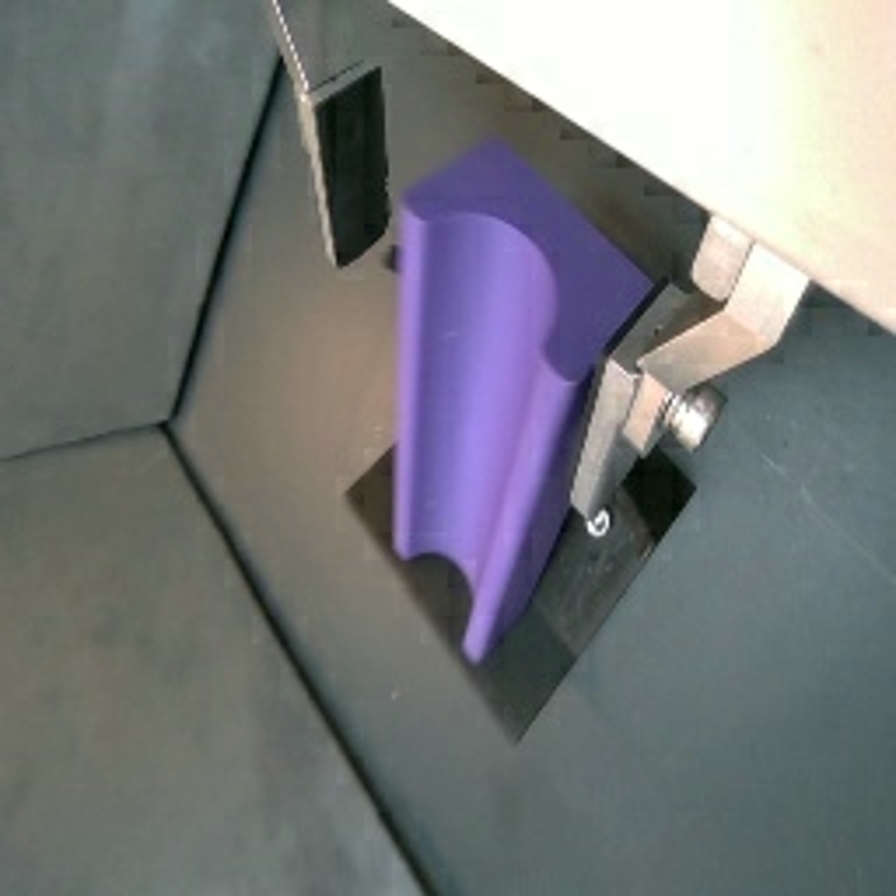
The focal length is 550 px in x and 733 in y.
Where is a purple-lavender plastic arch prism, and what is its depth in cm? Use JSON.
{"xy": [512, 299], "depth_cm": 14.6}
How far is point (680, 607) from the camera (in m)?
0.23
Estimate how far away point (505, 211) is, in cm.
13.8
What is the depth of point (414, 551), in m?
0.26
